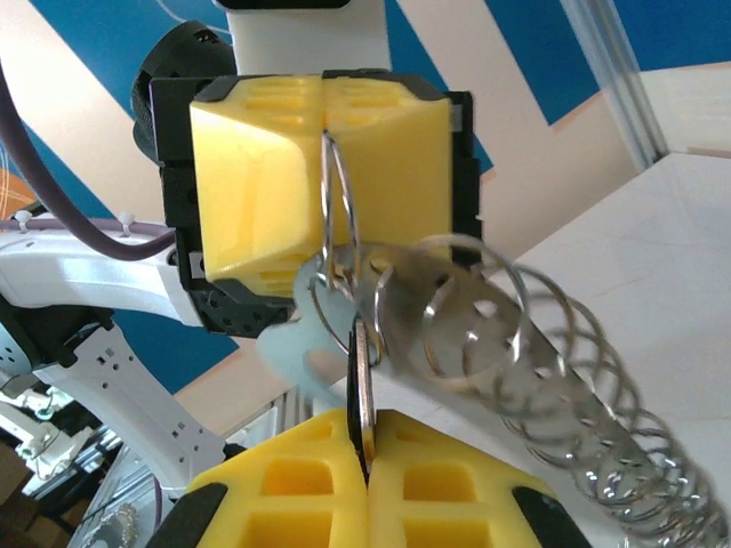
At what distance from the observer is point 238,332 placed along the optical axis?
269mm

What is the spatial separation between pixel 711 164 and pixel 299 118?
2.443 ft

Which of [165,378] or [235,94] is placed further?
[165,378]

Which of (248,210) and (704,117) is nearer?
(248,210)

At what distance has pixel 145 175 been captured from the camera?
686mm

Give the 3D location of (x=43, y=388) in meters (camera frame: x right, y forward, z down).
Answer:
(-0.838, 1.166, 0.301)

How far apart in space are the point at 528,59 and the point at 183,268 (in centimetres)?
71.0

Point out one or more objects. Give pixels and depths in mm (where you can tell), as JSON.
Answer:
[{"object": "key", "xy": [362, 388], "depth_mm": 77}, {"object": "thin wire keyring", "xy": [327, 211]}]

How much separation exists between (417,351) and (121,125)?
0.727 m

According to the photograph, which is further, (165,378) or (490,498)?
(165,378)

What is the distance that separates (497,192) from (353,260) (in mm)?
738

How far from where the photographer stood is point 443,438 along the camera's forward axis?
0.078 metres

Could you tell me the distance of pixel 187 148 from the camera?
0.132m

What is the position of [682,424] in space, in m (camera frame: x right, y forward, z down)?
(0.267, 0.372, 0.126)

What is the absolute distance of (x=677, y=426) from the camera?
37.2cm

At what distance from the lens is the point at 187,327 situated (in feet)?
2.540

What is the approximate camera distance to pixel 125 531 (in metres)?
0.762

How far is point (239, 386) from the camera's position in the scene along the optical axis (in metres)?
0.827
